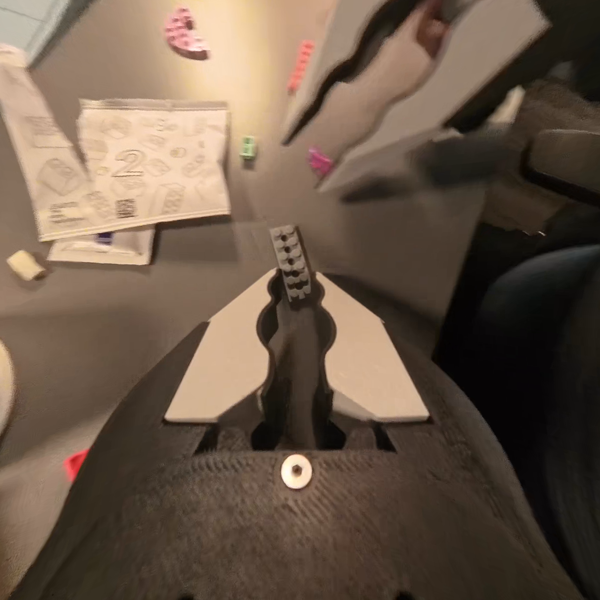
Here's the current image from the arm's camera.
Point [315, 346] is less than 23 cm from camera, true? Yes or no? Yes.
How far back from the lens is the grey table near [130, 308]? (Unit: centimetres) 14.2 cm.
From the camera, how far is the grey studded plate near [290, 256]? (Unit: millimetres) 156 mm.
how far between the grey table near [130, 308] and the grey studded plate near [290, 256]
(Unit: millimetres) 96 mm.
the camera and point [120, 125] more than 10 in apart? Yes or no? No.
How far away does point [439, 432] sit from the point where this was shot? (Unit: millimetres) 61 mm.
